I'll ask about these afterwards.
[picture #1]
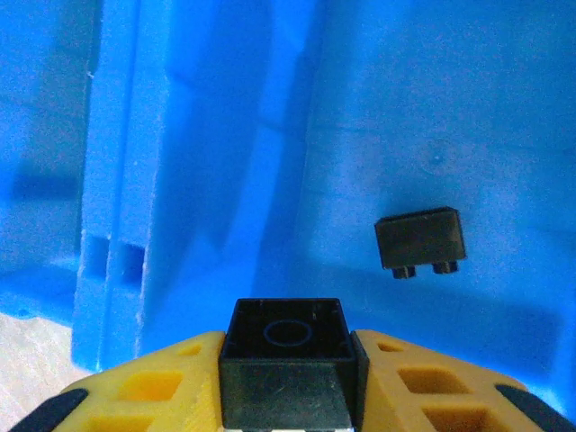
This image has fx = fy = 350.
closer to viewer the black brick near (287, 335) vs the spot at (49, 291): The black brick near (287, 335)
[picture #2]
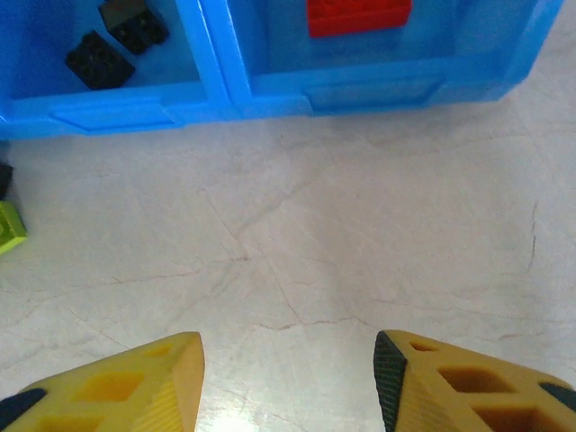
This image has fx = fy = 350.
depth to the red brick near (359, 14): 8.6 inches
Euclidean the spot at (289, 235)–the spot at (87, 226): 6.0 inches
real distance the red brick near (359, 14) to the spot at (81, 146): 8.7 inches
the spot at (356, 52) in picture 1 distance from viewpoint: 6.7 inches
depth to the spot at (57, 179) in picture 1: 8.6 inches
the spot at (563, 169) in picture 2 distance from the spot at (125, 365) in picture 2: 10.4 inches
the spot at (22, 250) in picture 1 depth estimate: 8.1 inches
